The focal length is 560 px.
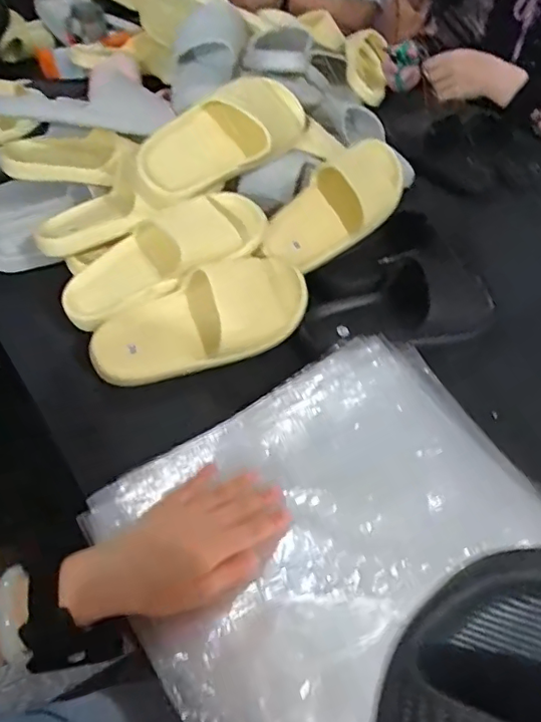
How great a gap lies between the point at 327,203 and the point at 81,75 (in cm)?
76.3

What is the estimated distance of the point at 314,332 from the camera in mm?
677

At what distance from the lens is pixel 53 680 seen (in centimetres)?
58.0

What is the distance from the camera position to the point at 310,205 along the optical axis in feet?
2.351

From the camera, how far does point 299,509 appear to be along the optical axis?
0.507m

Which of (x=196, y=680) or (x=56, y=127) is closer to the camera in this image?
(x=196, y=680)

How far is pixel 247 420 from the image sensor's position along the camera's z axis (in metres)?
0.555

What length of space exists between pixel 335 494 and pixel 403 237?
388mm

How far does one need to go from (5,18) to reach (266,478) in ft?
5.192

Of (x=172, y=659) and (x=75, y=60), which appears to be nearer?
(x=172, y=659)

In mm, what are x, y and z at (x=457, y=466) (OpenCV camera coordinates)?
(170, 96, 505)

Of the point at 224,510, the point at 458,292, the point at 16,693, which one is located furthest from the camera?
the point at 458,292

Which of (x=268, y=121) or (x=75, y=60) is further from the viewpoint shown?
(x=75, y=60)

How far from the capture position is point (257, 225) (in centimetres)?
67.8

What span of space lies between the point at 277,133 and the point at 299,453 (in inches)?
21.51

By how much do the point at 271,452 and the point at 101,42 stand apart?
99.1 cm

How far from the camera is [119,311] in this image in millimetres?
637

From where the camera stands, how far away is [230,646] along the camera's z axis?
0.428m

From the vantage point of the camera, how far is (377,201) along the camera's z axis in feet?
2.466

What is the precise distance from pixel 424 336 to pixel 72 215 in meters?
0.464

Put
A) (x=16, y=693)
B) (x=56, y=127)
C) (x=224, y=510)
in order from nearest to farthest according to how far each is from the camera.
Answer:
1. (x=224, y=510)
2. (x=16, y=693)
3. (x=56, y=127)

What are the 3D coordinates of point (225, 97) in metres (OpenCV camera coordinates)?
(-0.060, -0.348, 0.749)

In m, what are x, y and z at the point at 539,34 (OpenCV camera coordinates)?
(0.529, -0.641, 1.108)
